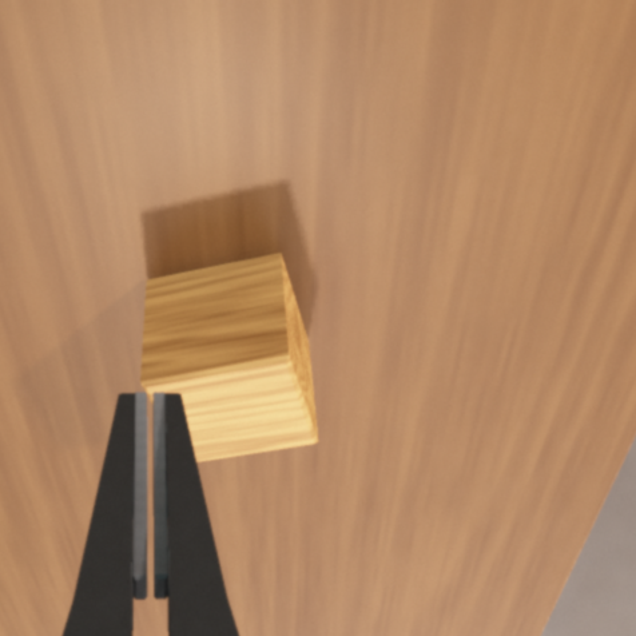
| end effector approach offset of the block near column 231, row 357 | 3.3 cm |
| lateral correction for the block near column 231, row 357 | Right: 1.5 cm |
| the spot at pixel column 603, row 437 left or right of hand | Right |
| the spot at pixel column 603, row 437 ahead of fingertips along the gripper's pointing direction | 5.9 cm |
